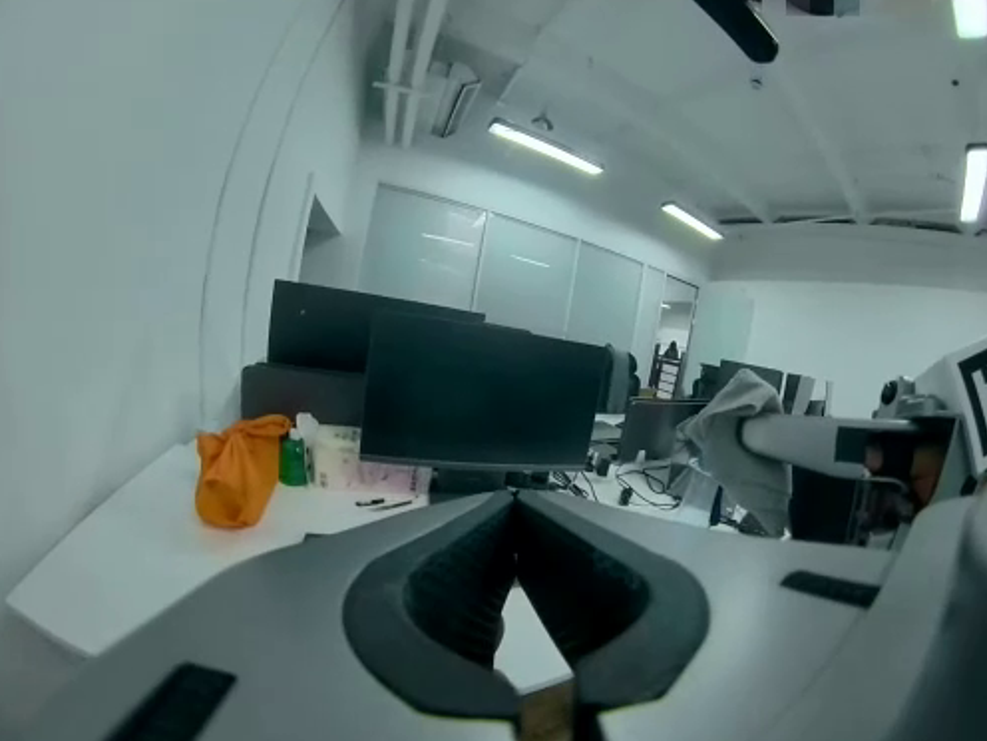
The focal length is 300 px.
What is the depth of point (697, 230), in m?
4.453
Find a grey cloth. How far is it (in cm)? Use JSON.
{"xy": [755, 481], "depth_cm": 14.5}
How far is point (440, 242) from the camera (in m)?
2.994
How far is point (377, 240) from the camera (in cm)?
274.4
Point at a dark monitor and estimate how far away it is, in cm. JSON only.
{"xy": [454, 397], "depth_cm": 62.5}
